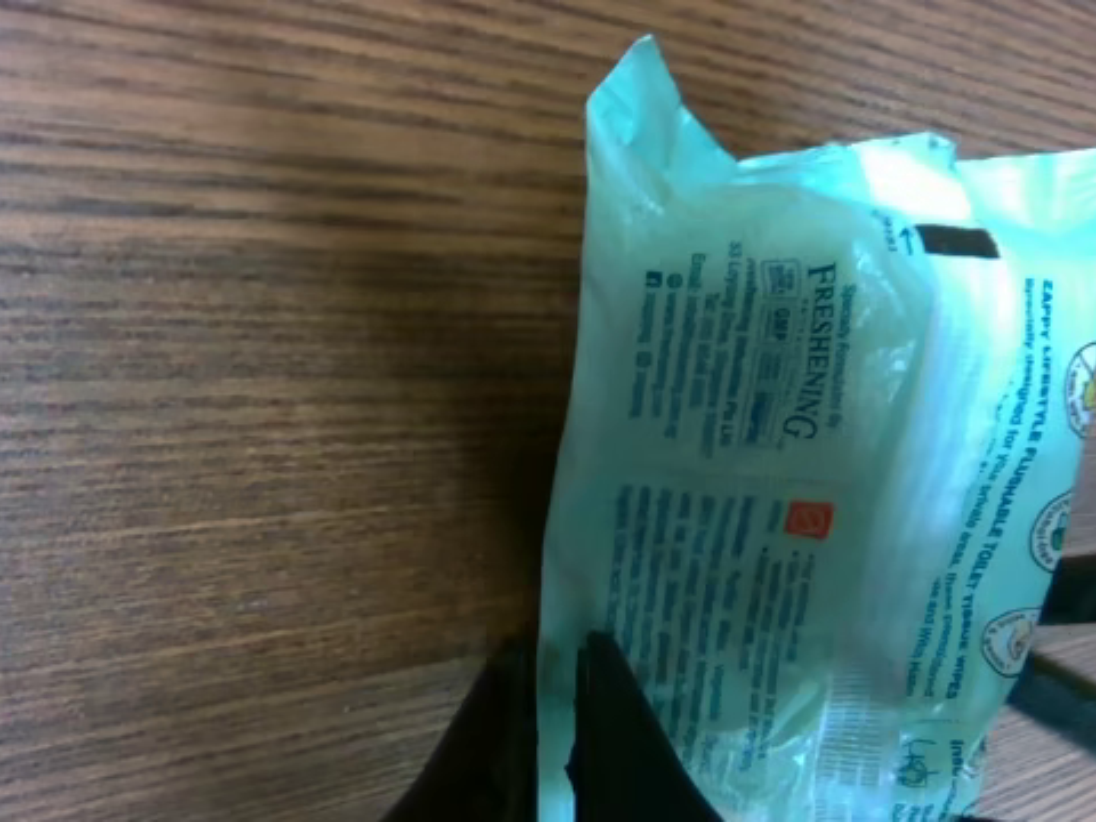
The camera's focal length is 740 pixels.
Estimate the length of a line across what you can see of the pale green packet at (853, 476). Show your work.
Actual size ~ 6.9 cm
Edges: (567, 424), (1068, 516)
Size in the image = sqrt((1068 - 567)**2 + (516 - 424)**2) = 509 px
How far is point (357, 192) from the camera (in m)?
0.085
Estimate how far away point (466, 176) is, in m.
0.090
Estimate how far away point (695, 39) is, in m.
0.101
